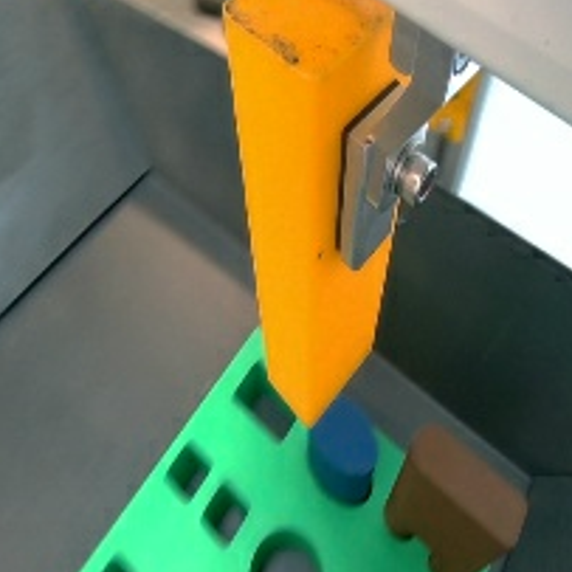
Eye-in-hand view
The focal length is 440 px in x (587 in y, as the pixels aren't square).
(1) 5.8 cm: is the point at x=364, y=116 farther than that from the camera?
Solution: yep
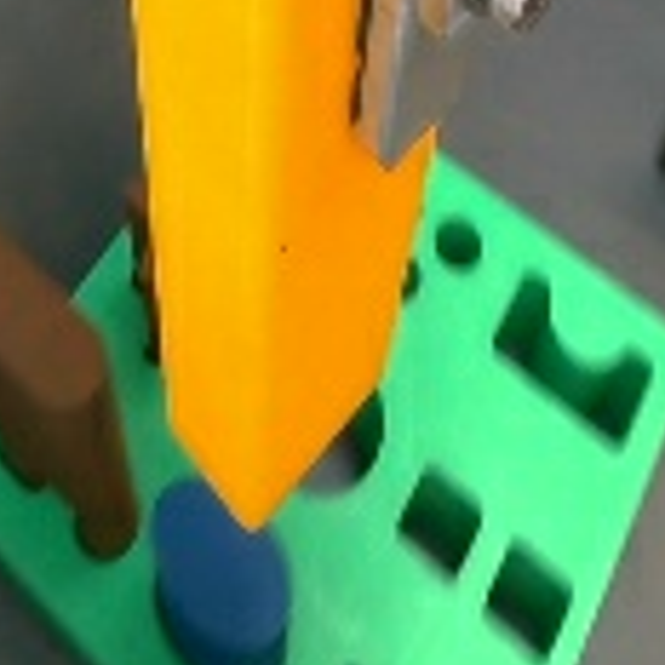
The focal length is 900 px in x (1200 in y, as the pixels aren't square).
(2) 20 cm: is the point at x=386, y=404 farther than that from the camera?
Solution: yep
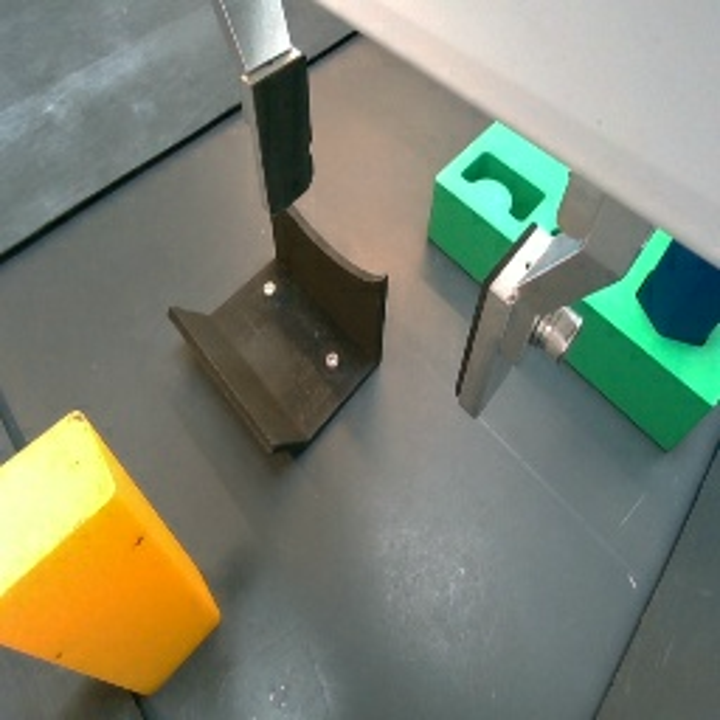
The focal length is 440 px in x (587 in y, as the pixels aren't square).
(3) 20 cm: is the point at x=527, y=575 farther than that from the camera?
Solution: yep
